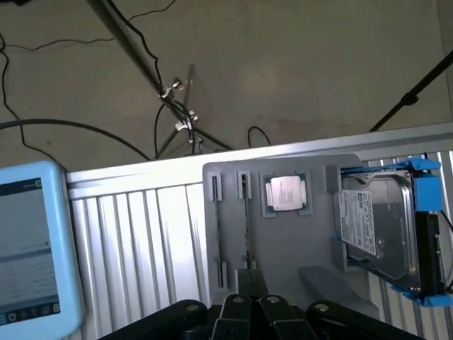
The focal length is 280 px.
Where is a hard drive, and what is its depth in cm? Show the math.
Pixel: (395, 244)
Edge pixels: (382, 171), (393, 285)
Apparent size = √((393 − 382)² + (285 − 171)²) = 115 px
Physical size ≈ 10.0 cm
Depth = focal length × physical size ÷ apparent size = 280 × 10.0 ÷ 115 = 24.3 cm
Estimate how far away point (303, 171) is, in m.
0.355
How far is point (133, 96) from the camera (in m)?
1.237
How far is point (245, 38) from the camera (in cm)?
126.2
